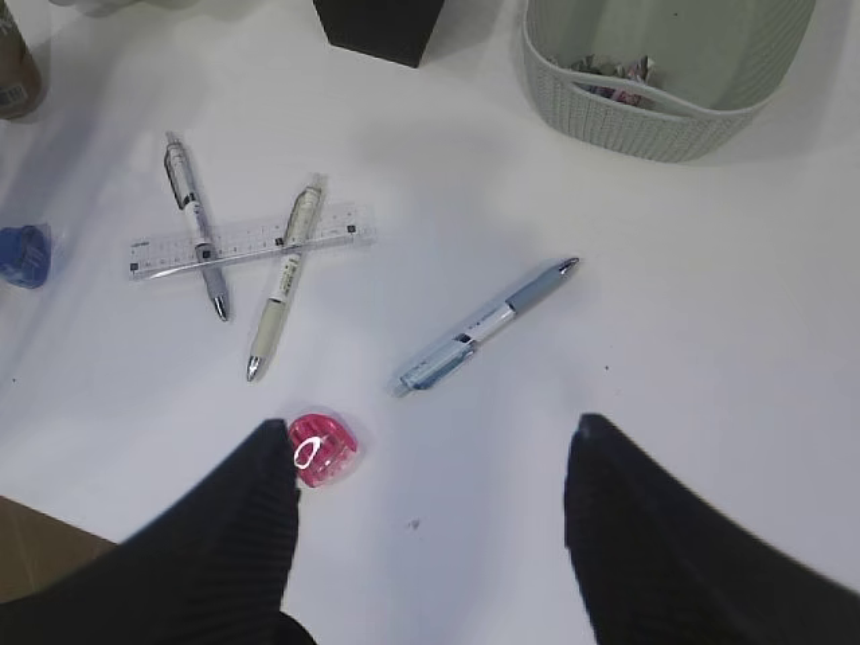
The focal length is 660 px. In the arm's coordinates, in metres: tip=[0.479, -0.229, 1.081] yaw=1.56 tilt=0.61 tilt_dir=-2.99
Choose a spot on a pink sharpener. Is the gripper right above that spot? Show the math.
Pink sharpener: pixel (324, 444)
Where the gripper would land: (471, 416)
Offset right in the image ≈ -0.089 m
Offset up in the image ≈ -0.015 m
Image right, in the arm's axes = (cos(yaw), sin(yaw)) = (cos(1.56), sin(1.56)) = (0.011, 1.000)
Image up, in the arm's axes = (-sin(yaw), cos(yaw)) = (-1.000, 0.011)
Move = offset right × image right + offset up × image up = -0.089 × (0.011, 1.000) + (-0.015) × (-1.000, 0.011) = (0.014, -0.089) m
Target = tip + move = (0.479, -0.229) + (0.014, -0.089) = (0.493, -0.318) m
Distance to move = √(0.014² + (-0.089)²) = 0.090 m
Lined up (within 0.02 m)? 0.090 ≥ 0.02, so no
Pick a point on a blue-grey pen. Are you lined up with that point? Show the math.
Blue-grey pen: pixel (440, 362)
Where the gripper would land: (471, 416)
Offset right in the image ≈ -0.018 m
Offset up in the image ≈ 0.034 m
Image right, in the arm's axes = (cos(yaw), sin(yaw)) = (cos(1.56), sin(1.56)) = (0.011, 1.000)
Image up, in the arm's axes = (-sin(yaw), cos(yaw)) = (-1.000, 0.011)
Move = offset right × image right + offset up × image up = -0.018 × (0.011, 1.000) + 0.034 × (-1.000, 0.011) = (-0.034, -0.018) m
Target = tip + move = (0.479, -0.229) + (-0.034, -0.018) = (0.445, -0.247) m
Distance to move = √((-0.034)² + (-0.018)²) = 0.038 m
Lined up (within 0.02 m)? 0.038 ≥ 0.02, so no
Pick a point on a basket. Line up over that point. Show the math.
Basket: pixel (720, 53)
Where the gripper would land: (471, 416)
Offset right in the image ≈ 0.176 m
Offset up in the image ≈ 0.245 m
Image right, in the arm's axes = (cos(yaw), sin(yaw)) = (cos(1.56), sin(1.56)) = (0.011, 1.000)
Image up, in the arm's axes = (-sin(yaw), cos(yaw)) = (-1.000, 0.011)
Move = offset right × image right + offset up × image up = 0.176 × (0.011, 1.000) + 0.245 × (-1.000, 0.011) = (-0.243, 0.179) m
Target = tip + move = (0.479, -0.229) + (-0.243, 0.179) = (0.236, -0.050) m
Distance to move = √((-0.243)² + 0.179²) = 0.302 m
Lined up before moving (within 0.02 m)? 0.302 ≥ 0.02, so no
